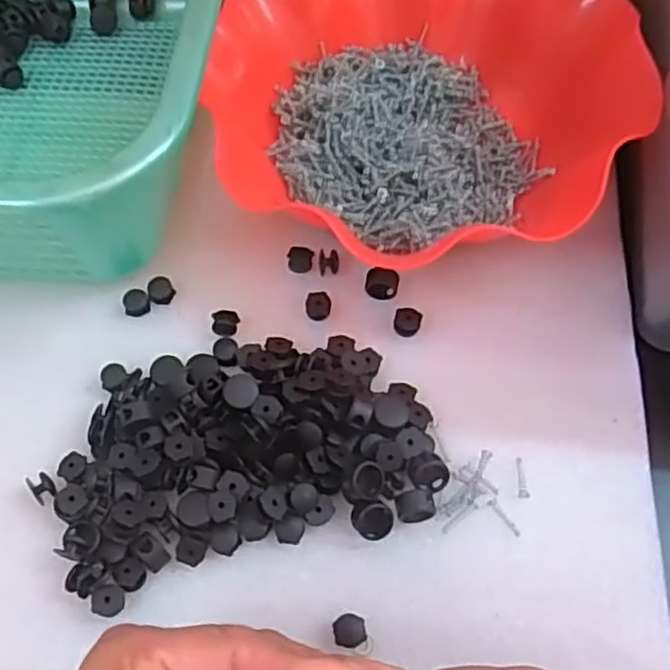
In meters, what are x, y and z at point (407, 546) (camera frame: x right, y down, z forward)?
(0.032, 0.094, 0.311)

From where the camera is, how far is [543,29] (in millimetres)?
416

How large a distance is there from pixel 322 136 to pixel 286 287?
0.089 meters

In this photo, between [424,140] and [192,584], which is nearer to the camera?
[192,584]

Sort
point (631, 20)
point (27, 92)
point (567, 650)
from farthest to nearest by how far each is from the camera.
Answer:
point (27, 92) > point (631, 20) > point (567, 650)

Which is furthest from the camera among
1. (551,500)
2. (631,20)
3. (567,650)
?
(631,20)

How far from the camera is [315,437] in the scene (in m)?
0.304

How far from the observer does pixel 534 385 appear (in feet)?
1.158

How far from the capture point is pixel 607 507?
1.047ft

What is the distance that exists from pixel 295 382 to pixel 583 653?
0.545 feet

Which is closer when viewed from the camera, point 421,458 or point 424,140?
point 421,458

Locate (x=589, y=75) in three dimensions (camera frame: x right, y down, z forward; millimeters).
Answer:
(132, -135, 393)

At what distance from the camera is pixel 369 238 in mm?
375

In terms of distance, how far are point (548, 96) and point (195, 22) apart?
19.8 centimetres

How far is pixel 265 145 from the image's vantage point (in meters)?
0.404

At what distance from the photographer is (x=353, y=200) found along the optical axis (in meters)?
0.387

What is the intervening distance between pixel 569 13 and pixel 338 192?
0.516 ft

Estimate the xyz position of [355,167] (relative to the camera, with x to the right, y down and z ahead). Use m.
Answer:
(0.010, -0.089, 0.393)

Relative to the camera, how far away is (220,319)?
0.360 metres

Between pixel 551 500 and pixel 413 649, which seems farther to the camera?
pixel 551 500

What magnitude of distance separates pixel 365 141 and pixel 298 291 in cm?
9.0

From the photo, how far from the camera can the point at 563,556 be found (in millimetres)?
309

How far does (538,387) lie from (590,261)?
79 mm
